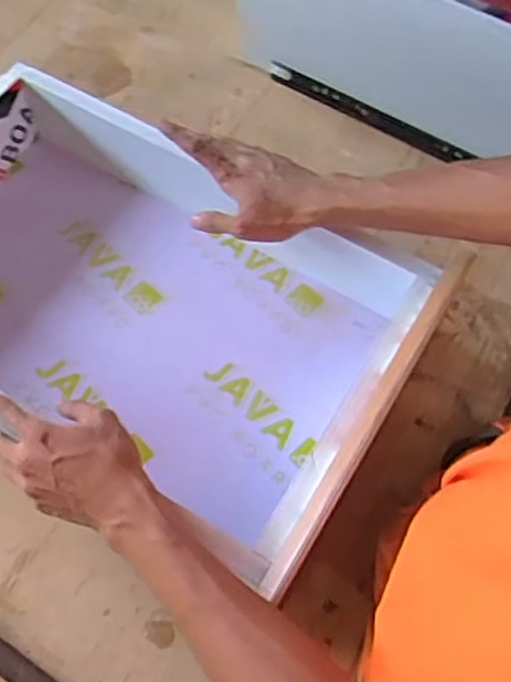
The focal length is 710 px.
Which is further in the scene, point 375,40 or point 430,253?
point 375,40

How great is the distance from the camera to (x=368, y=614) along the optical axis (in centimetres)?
62.8

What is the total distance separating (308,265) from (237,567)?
1.154 feet

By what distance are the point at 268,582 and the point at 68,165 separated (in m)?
0.543

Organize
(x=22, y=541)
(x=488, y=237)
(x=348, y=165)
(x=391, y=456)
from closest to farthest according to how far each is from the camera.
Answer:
(x=488, y=237)
(x=22, y=541)
(x=391, y=456)
(x=348, y=165)

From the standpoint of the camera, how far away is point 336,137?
885mm

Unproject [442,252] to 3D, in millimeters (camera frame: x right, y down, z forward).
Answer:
(173, -81, 679)

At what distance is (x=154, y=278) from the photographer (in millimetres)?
751

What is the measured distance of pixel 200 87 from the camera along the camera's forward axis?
2.955 feet

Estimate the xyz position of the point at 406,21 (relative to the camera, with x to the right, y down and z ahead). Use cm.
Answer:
(16.3, -34.9, 80.2)

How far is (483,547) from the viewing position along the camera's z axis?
41.7 cm

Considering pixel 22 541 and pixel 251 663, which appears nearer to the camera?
pixel 251 663

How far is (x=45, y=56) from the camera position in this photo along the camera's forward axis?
3.001ft

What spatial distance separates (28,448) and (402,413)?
1.226 feet

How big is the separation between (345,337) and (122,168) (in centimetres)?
31.7

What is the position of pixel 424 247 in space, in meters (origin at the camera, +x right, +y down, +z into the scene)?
(0.157, -0.087, 0.683)

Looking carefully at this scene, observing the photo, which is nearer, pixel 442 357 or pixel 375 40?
pixel 442 357

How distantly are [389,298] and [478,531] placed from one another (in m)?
0.357

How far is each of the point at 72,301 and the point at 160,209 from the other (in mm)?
143

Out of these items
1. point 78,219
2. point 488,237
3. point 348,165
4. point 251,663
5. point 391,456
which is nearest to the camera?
point 251,663

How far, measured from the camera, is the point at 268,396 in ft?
2.293

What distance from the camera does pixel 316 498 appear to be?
553mm

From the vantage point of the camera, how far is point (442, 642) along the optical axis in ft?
1.333
